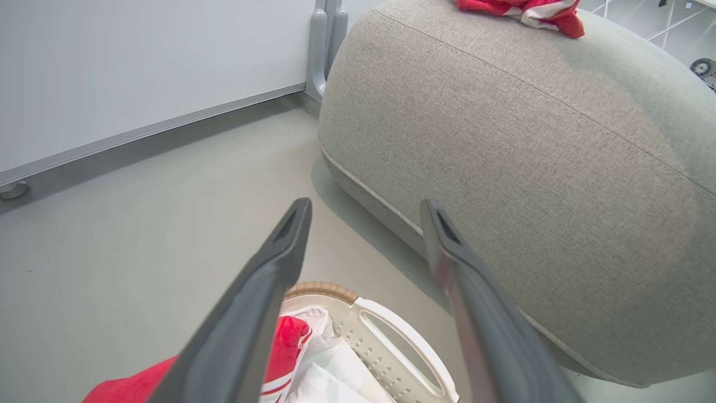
How far off is point (x=531, y=52) from whoever took this picture?
(1) 0.143 meters (2) 0.268 meters (3) 0.040 meters (4) 0.076 meters
2
In this picture, how far from the camera is point (x=475, y=305)?
(1) 0.044 meters (2) 0.069 meters
2
From point (x=598, y=383), how far is point (x=531, y=52)?
(1) 0.933 meters (2) 0.475 meters (3) 1.833 meters
2
Please verify whether the lens is less than 0.6 meters from point (x=598, y=383).
(1) No (2) Yes
2
Estimate, in the real 3D scene, the distance from point (x=400, y=220) to point (x=330, y=91).
(1) 0.206 meters (2) 0.095 meters
1
If I'm looking through this camera, how far away is point (x=330, y=91)?
(1) 0.378 meters (2) 0.677 meters
1
Work out how far point (x=282, y=202) is from the camera's viewpoint.
(1) 0.487 meters (2) 0.725 meters (3) 0.327 meters
1
What's the distance from my viewpoint to point (x=400, y=220)?
(1) 3.460 meters (2) 1.664 meters (3) 0.385 meters (4) 0.800 meters
3
